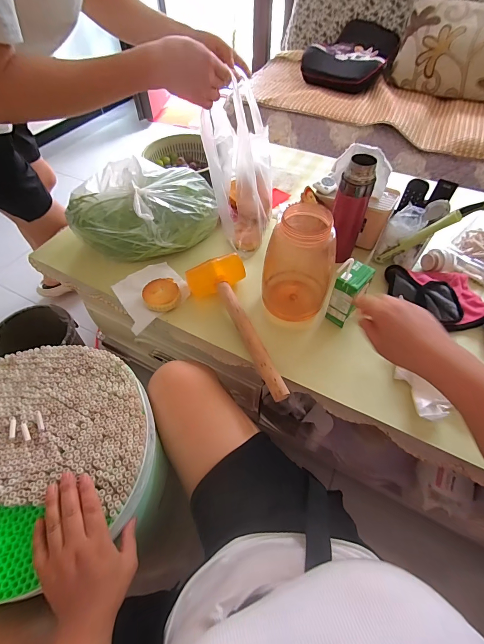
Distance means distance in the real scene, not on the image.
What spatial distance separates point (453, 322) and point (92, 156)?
2455 mm

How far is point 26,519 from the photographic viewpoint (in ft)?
1.273

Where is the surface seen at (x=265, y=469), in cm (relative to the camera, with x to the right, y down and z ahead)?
(3.9, 24.4, 51.0)

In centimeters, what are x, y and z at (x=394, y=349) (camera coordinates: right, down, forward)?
(17.8, 3.2, 36.0)

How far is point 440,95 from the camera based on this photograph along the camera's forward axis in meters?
1.370

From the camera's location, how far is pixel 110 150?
2.201 meters

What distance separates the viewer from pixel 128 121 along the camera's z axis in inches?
90.60

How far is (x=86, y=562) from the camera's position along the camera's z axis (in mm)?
346

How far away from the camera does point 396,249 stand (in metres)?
0.643

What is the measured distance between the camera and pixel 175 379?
52.1 cm

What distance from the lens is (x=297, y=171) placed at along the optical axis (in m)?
0.916

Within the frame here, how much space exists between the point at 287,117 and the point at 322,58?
40.0 centimetres

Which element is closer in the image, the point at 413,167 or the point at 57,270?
the point at 57,270

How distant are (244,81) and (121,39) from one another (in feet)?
0.915

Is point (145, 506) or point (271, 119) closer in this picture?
point (145, 506)

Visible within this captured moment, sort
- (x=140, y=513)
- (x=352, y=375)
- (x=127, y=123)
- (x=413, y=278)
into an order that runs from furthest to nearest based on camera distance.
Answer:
(x=127, y=123) > (x=413, y=278) > (x=352, y=375) > (x=140, y=513)

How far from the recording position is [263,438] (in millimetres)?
540

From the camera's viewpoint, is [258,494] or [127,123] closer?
[258,494]

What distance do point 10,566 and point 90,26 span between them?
917 millimetres

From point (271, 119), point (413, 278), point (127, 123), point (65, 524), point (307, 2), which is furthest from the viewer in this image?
point (127, 123)

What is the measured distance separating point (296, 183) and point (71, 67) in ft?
1.958

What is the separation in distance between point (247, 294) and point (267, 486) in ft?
1.200

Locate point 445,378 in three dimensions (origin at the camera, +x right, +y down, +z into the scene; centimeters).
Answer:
(21.9, 6.1, 33.1)
